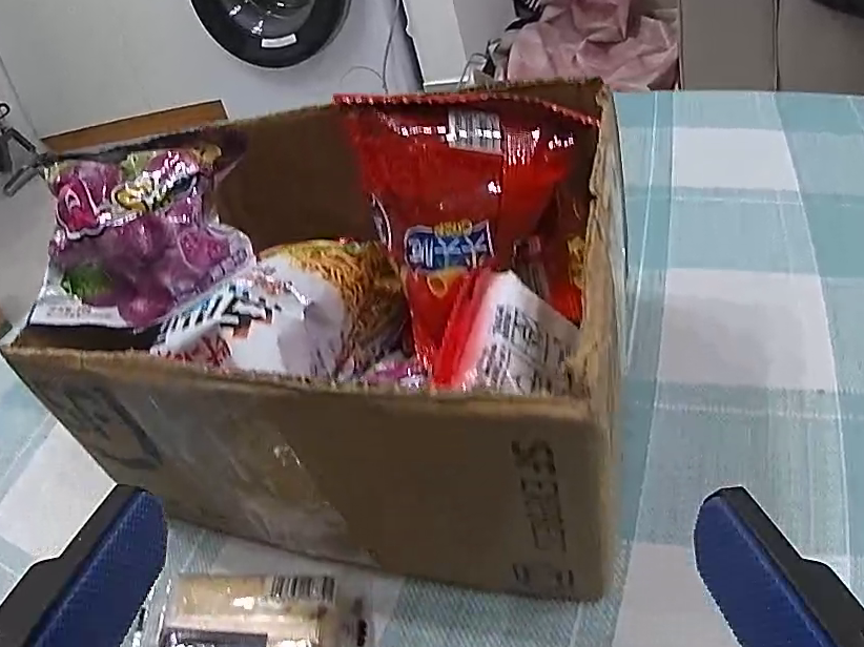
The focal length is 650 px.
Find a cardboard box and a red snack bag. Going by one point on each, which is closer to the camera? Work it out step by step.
Cardboard box: pixel (485, 491), depth ≈ 14.7 cm
Red snack bag: pixel (461, 173), depth ≈ 19.8 cm
Compare the depths: 14.7 < 19.8
Answer: cardboard box
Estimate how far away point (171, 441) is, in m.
0.184
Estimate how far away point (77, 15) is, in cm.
181.5
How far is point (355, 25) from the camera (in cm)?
147.7
